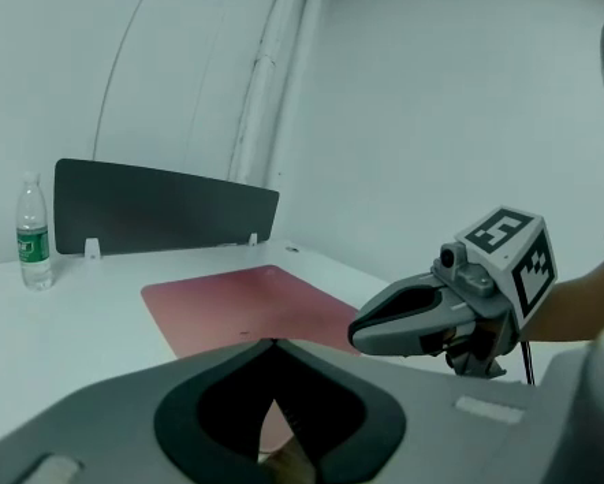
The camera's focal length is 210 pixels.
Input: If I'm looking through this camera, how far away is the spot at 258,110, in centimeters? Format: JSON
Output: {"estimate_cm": 72.0}
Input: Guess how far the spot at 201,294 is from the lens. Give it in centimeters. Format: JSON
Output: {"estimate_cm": 41.8}
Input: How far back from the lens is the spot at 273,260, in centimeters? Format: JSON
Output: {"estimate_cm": 77.9}
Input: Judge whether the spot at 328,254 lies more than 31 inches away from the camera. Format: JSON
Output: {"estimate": true}
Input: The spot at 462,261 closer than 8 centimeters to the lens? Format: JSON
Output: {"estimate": false}
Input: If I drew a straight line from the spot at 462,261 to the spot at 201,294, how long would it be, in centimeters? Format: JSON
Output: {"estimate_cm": 45.9}
